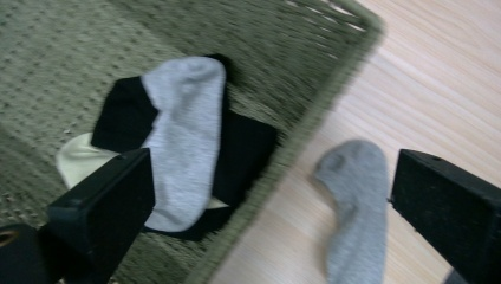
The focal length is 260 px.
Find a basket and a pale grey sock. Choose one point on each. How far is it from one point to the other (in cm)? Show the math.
Basket: at (77, 44), depth ~ 25.9 cm
Pale grey sock: at (184, 84), depth ~ 20.6 cm
Offset in the image plane ~ 13.4 cm
Depth offset = 25.9 - 20.6 = 5.3 cm
Total distance = sqrt(offset in the image plane**2 + depth offset**2) = sqrt(13.4**2 + 5.3**2) = 14.4 cm
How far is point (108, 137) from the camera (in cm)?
22.5
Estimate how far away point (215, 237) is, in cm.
23.3
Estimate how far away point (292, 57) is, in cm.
21.4
